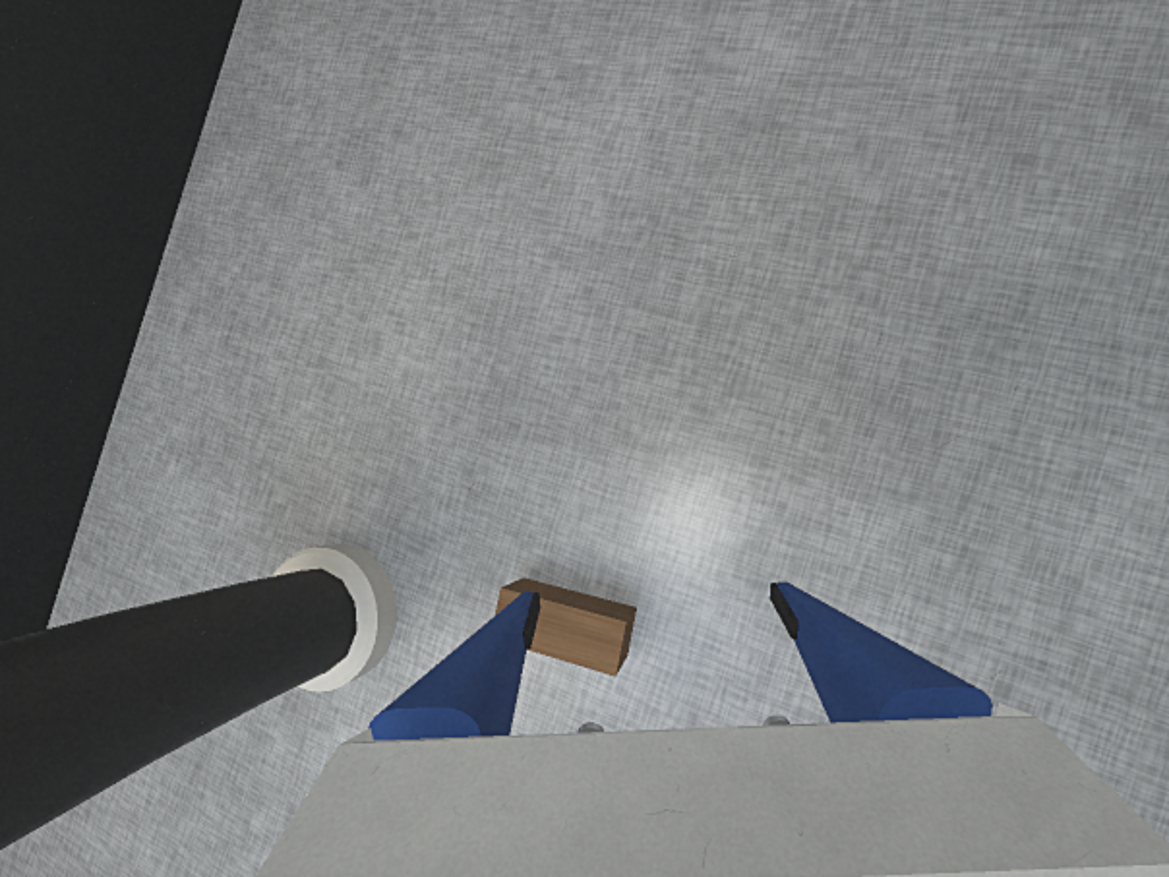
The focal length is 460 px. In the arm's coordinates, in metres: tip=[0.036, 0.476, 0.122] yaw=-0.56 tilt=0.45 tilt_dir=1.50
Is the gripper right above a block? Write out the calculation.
Block: at (577, 626)
Spot straight below the gripper: (684, 550)
Error right in the image ~ -0.055 m
Error up in the image ~ -0.035 m
Image right, in the arm's axes = (cos(yaw), sin(yaw)) = (cos(-0.56), sin(-0.56)) = (0.847, -0.531)
Image up, in the arm's axes = (-sin(yaw), cos(yaw)) = (0.531, 0.847)
Move = error right * image right + error up * image up = -0.055 * (0.847, -0.531) + (-0.035) * (0.531, 0.847) = (-0.065, 0.000) m
Target = tip + move = (0.036, 0.476) + (-0.065, 0.000) = (-0.029, 0.476) m
Distance to move = sqrt((-0.065)**2 + 0.000**2) = 0.065 m
Lined up (within 0.02 m)? 0.065 >= 0.02, so no
